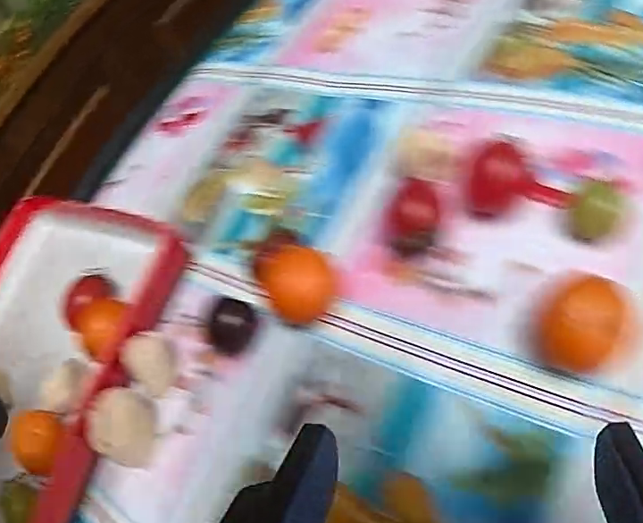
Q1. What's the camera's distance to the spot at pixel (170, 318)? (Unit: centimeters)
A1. 29 cm

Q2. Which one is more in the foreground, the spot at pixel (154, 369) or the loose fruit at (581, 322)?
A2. the loose fruit at (581, 322)

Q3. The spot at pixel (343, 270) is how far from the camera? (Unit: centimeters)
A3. 25 cm

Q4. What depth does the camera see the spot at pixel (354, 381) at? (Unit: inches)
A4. 9 in

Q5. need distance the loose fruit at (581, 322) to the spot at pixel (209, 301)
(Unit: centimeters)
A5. 19 cm

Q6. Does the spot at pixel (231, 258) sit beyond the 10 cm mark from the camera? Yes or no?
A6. yes

